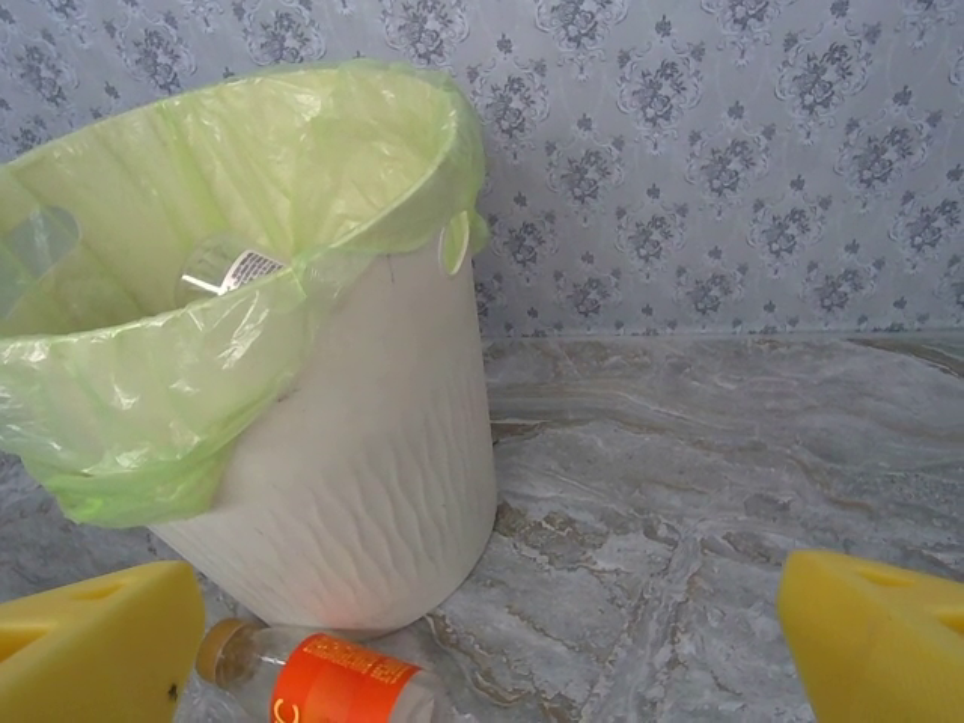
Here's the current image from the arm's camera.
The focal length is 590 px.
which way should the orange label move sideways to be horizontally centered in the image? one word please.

Right.

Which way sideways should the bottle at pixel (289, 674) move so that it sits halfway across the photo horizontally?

Right.

